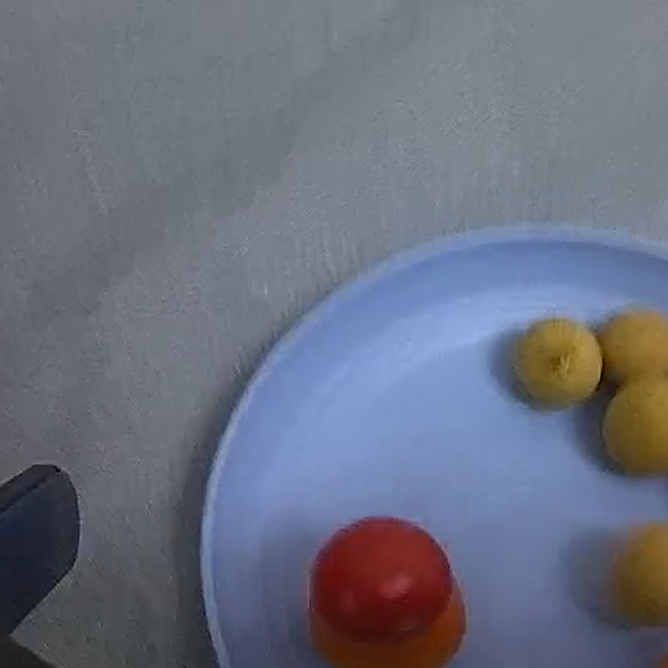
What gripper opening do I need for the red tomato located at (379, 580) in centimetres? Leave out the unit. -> 3.0
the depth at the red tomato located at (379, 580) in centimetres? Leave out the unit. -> 18.5
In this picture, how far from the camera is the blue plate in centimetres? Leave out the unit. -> 26.1
